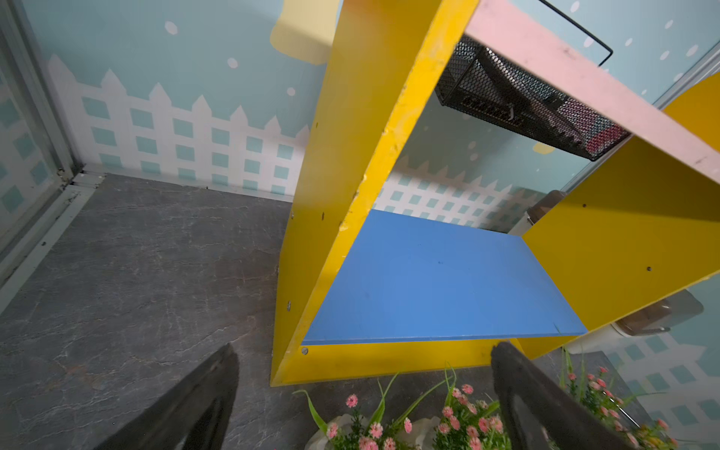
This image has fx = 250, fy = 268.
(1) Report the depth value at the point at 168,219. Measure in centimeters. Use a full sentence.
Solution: The camera is separated from the point at 168,219 by 42.5 centimeters.
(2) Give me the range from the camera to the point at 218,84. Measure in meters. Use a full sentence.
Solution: Looking through the camera, the point at 218,84 is about 0.421 meters away.
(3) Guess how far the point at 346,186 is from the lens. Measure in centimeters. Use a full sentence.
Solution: The range from the camera to the point at 346,186 is 14.3 centimeters.
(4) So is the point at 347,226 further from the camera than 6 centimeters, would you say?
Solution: yes
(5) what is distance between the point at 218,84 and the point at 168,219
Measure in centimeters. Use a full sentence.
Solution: As the crow flies, the point at 218,84 to the point at 168,219 is 22.7 centimeters.
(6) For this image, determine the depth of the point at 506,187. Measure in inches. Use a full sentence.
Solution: The z-distance from the camera to the point at 506,187 is 29.3 inches.
